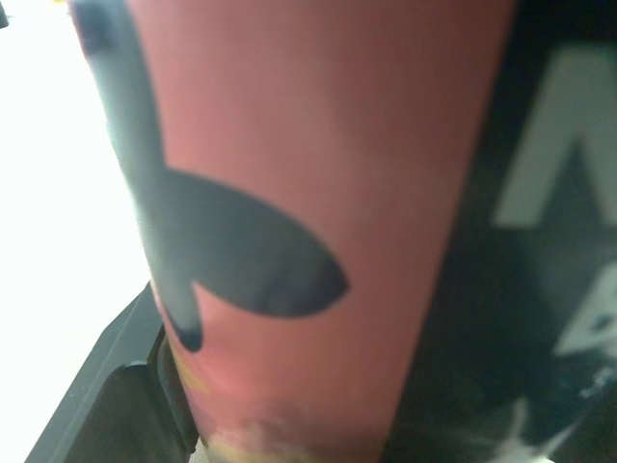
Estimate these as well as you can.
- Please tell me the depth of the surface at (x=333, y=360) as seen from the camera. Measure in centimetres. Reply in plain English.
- The surface at (x=333, y=360) has a depth from the camera of 5cm.
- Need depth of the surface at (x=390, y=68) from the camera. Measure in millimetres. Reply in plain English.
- The depth of the surface at (x=390, y=68) is 34mm.
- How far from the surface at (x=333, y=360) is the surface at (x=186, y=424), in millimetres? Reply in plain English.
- In the real scene, the surface at (x=186, y=424) and the surface at (x=333, y=360) are separated by 32mm, point to point.
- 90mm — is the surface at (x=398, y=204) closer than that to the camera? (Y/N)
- Y.
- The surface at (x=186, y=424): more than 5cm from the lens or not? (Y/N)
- Y.
